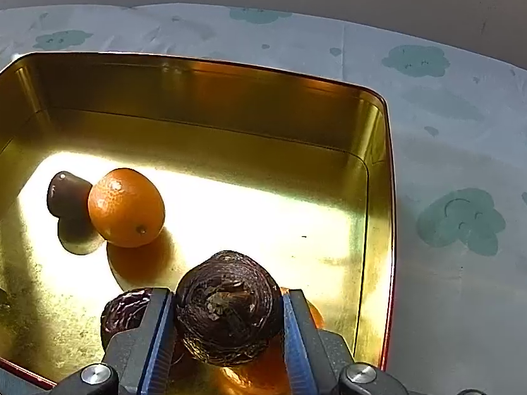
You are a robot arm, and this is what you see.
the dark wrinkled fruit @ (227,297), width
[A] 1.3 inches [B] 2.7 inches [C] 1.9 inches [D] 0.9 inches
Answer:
A
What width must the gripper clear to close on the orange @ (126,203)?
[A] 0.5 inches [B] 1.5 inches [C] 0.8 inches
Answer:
B
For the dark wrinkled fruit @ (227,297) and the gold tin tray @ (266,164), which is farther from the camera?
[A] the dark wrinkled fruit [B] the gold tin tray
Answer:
B
